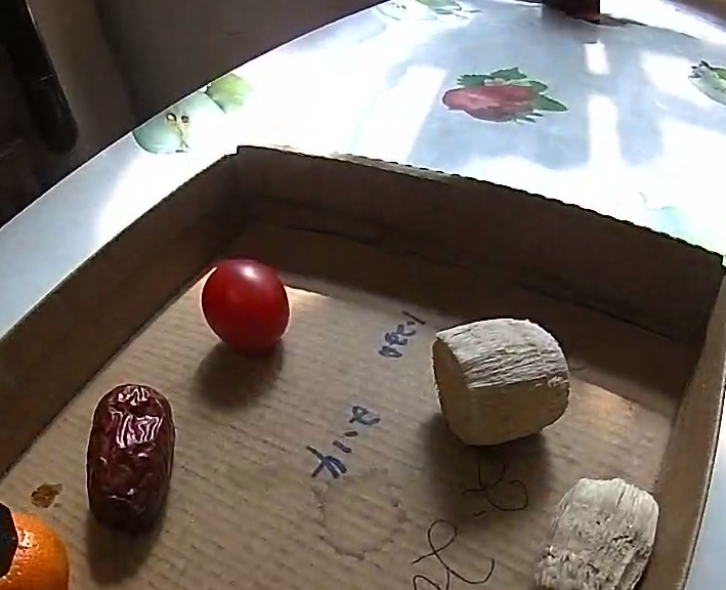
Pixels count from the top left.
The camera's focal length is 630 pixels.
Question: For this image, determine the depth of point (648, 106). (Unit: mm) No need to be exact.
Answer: 359 mm

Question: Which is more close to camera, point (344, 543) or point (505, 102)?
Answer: point (344, 543)

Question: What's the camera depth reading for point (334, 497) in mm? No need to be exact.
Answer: 168 mm

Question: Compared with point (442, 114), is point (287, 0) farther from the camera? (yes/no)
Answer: yes

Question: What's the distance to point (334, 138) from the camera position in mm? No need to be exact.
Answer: 347 mm

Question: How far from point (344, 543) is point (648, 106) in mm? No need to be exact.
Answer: 334 mm

